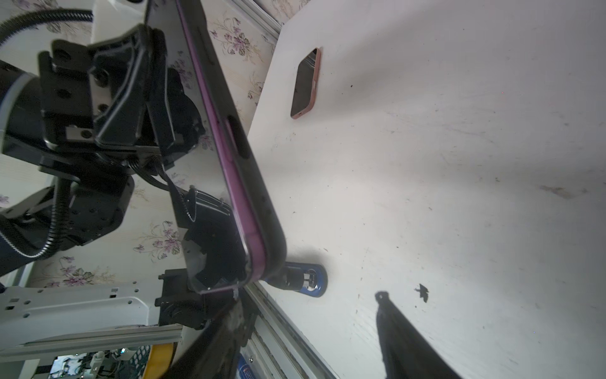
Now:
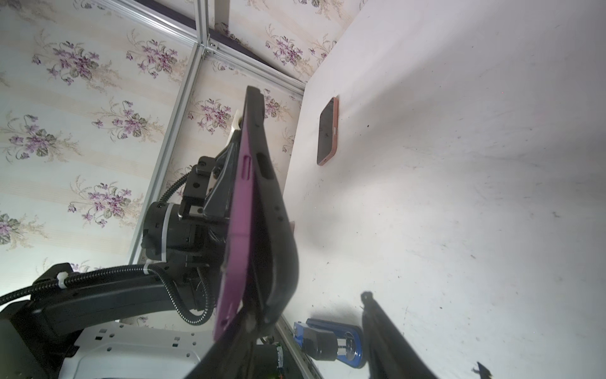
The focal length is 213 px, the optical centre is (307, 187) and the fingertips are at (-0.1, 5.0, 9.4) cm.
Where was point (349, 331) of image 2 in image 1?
[312, 268]
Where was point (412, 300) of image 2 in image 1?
[373, 242]
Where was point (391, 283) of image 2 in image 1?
[357, 229]
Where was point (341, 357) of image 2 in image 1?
[304, 288]
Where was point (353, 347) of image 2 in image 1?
[314, 280]
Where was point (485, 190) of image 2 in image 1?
[449, 157]
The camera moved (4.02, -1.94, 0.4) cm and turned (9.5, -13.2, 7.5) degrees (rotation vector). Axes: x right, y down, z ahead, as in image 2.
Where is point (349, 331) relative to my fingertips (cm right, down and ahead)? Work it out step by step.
In image 1: (312, 268)
Lens distortion: small
Without the rotation = (312, 268) rotated by (-9.5, 13.2, -7.5) degrees = (379, 311)
Shift in x = 379 - 349 = 30 px
Pixels from centre = 379 - 307 = 72 px
Depth = (focal length * move right - pixels from centre * move ahead) / shift = (213 * 4.02 - 72 * 0.4) / 30 = (856.26 - 28.8) / 30 = 827.46 / 30 = 27.6 cm
Right of the camera ~ 5.4 cm
Down from the camera ~ 17.5 cm
From the fingertips = (right, down, depth) - fingertips = (5.4, 17.5, 27.6) - (-0.1, 5.0, 9.4) = (5.5, 12.5, 18.2) cm
Is that point where the fingertips would close? no
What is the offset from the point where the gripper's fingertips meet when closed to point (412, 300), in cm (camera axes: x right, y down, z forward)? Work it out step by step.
In image 1: (373, 242)
Lens distortion: small
Without the rotation = (373, 242) rotated by (-9.5, 13.2, -7.5) degrees = (449, 276)
Shift in x = 449 - 412 = 37 px
Pixels from centre = 449 - 307 = 142 px
Depth = (focal length * move right - pixels from centre * move ahead) / shift = (213 * 4.02 - 142 * 0.4) / 37 = (856.26 - 56.8) / 37 = 799.46 / 37 = 21.6 cm
Right of the camera ~ 10.7 cm
Down from the camera ~ 10.8 cm
From the fingertips = (right, down, depth) - fingertips = (10.7, 10.8, 21.6) - (-0.1, 5.0, 9.4) = (10.8, 5.8, 12.2) cm
Is that point where the fingertips would close? no
